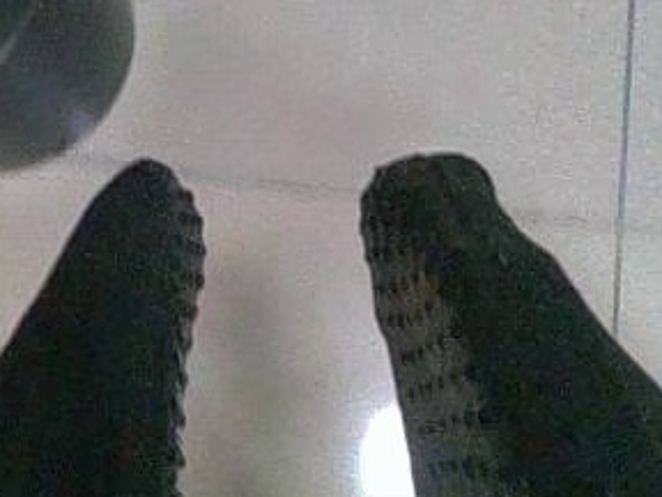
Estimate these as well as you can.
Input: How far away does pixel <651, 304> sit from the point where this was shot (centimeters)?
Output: The camera is separated from pixel <651, 304> by 63.6 centimeters.
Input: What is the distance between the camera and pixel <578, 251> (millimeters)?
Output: The distance from the camera to pixel <578, 251> is 641 millimeters.
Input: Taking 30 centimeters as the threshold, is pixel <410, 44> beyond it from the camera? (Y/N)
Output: Y
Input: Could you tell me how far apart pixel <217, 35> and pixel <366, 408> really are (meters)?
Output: A string stretched from pixel <217, 35> to pixel <366, 408> would measure 0.280 meters.
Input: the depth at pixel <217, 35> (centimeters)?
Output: The range from the camera to pixel <217, 35> is 66.9 centimeters.
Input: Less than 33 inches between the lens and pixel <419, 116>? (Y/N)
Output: Y
